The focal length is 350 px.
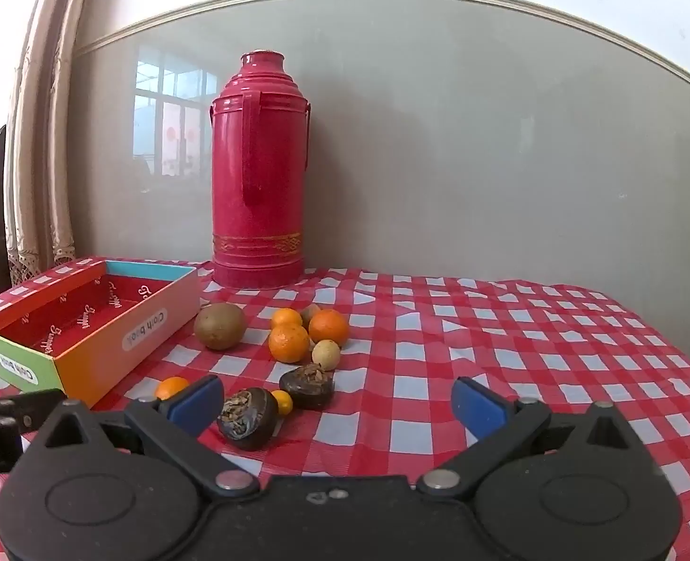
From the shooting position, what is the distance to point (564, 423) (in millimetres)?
73

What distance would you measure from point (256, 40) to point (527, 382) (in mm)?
687

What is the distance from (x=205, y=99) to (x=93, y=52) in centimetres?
41.7

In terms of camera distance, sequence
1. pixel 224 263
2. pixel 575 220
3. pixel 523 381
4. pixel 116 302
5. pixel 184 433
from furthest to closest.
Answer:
pixel 575 220 → pixel 224 263 → pixel 116 302 → pixel 523 381 → pixel 184 433

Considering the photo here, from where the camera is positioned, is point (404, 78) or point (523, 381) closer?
point (523, 381)

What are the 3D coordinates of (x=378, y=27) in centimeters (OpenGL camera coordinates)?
(6.1, 45.1, -50.5)

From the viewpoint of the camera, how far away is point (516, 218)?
1.867ft

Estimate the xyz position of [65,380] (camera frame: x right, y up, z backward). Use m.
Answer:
(-0.207, -0.072, -0.192)

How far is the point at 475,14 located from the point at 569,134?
0.911 feet

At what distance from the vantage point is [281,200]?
19.13 inches

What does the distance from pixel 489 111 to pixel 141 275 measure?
0.606m

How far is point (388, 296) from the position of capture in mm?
494

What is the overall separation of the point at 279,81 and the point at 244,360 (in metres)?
0.380

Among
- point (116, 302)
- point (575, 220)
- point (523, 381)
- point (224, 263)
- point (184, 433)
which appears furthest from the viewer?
point (575, 220)

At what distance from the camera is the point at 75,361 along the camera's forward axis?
8.00 inches

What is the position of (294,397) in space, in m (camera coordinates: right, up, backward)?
(-0.038, -0.088, -0.252)

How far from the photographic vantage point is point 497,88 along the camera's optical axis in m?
0.509

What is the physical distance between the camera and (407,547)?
1.53 inches

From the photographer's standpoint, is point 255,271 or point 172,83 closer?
point 255,271

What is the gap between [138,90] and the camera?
583 mm

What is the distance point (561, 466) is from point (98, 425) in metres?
0.100

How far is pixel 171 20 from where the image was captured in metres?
0.530
